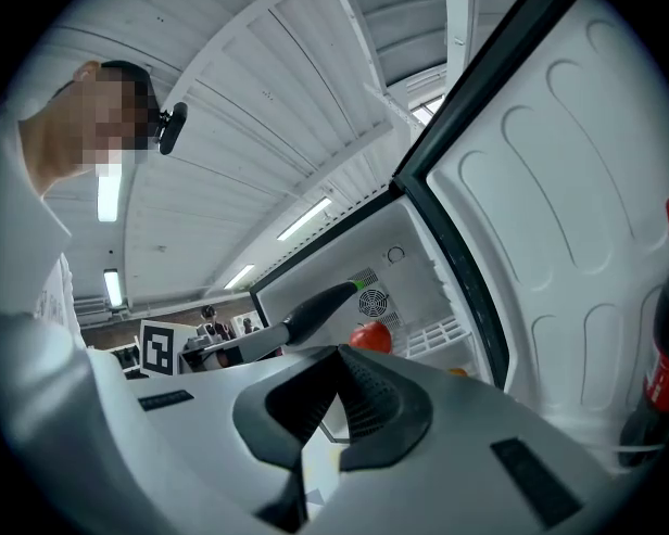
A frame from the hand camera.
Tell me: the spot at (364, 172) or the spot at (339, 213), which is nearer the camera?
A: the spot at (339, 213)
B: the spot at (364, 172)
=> B
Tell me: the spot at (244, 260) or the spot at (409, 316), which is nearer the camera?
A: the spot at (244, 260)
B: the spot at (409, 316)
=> B
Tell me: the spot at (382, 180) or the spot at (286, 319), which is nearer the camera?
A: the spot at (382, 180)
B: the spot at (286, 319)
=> B
